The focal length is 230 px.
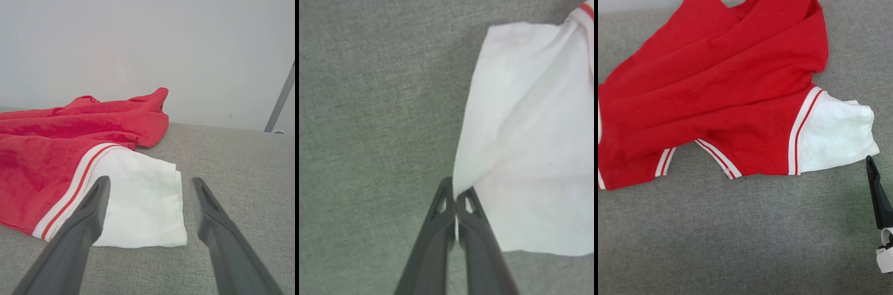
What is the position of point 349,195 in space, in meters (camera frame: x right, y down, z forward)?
(-0.056, 0.027, 0.133)

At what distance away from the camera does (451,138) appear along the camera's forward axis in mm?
132

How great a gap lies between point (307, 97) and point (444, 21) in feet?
0.294

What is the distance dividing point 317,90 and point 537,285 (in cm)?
17.7

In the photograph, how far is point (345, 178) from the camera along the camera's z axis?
132mm

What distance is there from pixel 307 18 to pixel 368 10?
0.034 meters

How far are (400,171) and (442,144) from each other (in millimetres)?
28

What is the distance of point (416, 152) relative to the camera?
5.19 inches

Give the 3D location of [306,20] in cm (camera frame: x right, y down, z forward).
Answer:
(-8.0, -7.2, 12.9)

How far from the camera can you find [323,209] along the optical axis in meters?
0.134

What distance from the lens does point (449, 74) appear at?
0.429 ft

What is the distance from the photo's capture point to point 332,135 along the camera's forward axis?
131 millimetres

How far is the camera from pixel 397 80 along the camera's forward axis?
0.130 m

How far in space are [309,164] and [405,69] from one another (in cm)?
7.7

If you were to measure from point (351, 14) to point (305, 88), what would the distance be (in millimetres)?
49

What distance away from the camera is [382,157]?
132 mm

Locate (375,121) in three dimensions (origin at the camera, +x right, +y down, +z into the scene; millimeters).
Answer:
(-40, -15, 131)

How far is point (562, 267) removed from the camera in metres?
0.139
